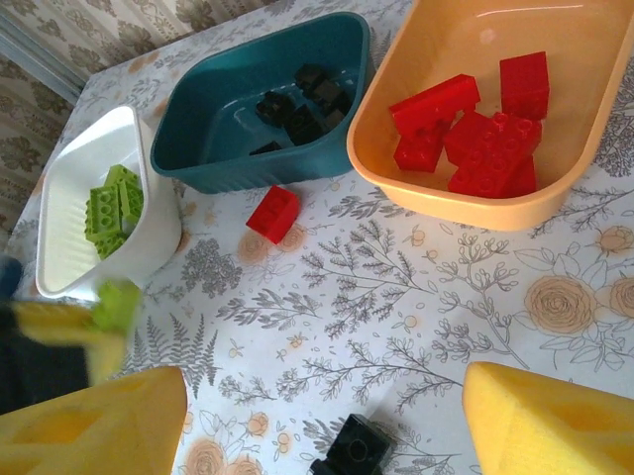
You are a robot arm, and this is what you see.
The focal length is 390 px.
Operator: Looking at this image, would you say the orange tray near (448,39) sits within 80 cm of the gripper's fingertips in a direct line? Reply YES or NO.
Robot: YES.
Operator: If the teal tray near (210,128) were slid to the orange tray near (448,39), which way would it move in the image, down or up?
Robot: up
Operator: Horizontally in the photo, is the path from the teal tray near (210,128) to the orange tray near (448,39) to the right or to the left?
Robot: right
